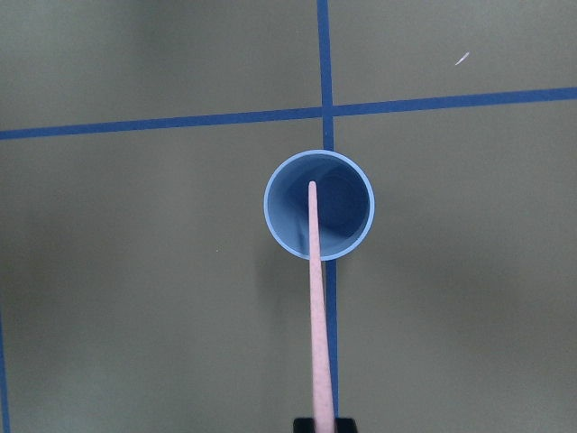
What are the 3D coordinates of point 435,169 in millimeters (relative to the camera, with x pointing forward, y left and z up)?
(376, -131, 42)

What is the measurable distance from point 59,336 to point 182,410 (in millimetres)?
167

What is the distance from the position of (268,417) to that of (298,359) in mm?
72

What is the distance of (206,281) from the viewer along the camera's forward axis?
43.3cm

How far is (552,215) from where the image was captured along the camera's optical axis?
0.358 m

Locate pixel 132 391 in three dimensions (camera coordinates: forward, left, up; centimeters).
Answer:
(46.3, 17.5, -19.7)

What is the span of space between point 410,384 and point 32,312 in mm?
426

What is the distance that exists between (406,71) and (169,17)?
0.792 feet

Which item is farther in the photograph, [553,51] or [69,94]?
[69,94]

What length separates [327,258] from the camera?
0.977 feet

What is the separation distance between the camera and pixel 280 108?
15.85 inches

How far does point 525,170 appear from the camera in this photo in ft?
1.182

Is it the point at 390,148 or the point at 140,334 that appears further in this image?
the point at 140,334

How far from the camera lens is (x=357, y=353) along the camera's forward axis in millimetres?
405

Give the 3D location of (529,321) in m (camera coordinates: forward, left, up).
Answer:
(0.369, -0.213, -0.094)

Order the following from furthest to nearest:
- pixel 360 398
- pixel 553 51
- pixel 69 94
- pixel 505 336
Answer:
pixel 69 94 > pixel 360 398 > pixel 505 336 > pixel 553 51

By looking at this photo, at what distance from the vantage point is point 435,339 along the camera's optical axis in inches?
15.27

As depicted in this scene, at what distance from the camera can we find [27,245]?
18.83 inches

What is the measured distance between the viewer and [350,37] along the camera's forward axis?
384 millimetres

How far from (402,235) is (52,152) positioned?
0.385 meters

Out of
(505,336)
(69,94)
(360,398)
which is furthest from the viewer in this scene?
(69,94)
